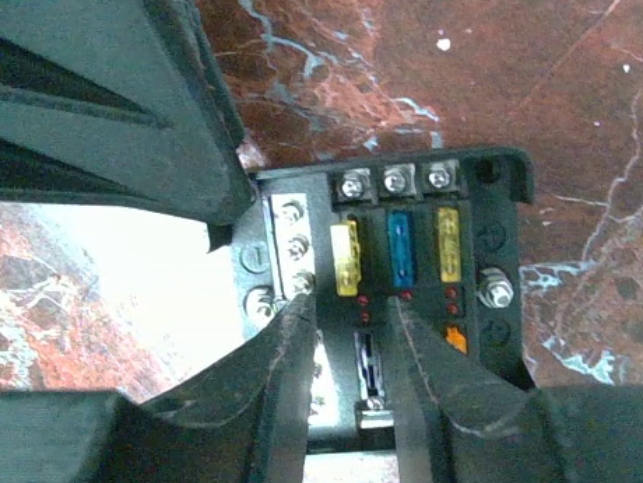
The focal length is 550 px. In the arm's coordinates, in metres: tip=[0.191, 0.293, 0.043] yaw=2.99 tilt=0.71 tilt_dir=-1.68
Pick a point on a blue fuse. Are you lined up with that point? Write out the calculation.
Blue fuse: at (399, 220)
Where the gripper would land if lowered straight down: (335, 299)
Offset right in the image ≈ 0.018 m
Offset up in the image ≈ 0.022 m
Image right, in the arm's axes = (cos(yaw), sin(yaw)) = (cos(2.99), sin(2.99)) = (-0.989, 0.151)
Image up, in the arm's axes = (-sin(yaw), cos(yaw)) = (-0.151, -0.989)
Move = offset right × image right + offset up × image up = 0.018 × (-0.989, 0.151) + 0.022 × (-0.151, -0.989) = (-0.021, -0.019) m
New position = tip + move = (0.191, 0.293) + (-0.021, -0.019) = (0.170, 0.274) m
Distance to move = √((-0.021)² + (-0.019)²) = 0.028 m
Lined up (within 0.02 m)? 0.028 ≥ 0.02, so no
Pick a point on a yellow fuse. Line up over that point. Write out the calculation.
Yellow fuse: at (345, 245)
Where the gripper would land if lowered straight down: (335, 299)
Offset right in the image ≈ 0.004 m
Offset up in the image ≈ 0.016 m
Image right, in the arm's axes = (cos(yaw), sin(yaw)) = (cos(2.99), sin(2.99)) = (-0.989, 0.151)
Image up, in the arm's axes = (-sin(yaw), cos(yaw)) = (-0.151, -0.989)
Move = offset right × image right + offset up × image up = 0.004 × (-0.989, 0.151) + 0.016 × (-0.151, -0.989) = (-0.006, -0.015) m
New position = tip + move = (0.191, 0.293) + (-0.006, -0.015) = (0.185, 0.278) m
Distance to move = √((-0.006)² + (-0.015)²) = 0.016 m
Lined up to begin with (within 0.02 m)? 0.016 < 0.02, so yes
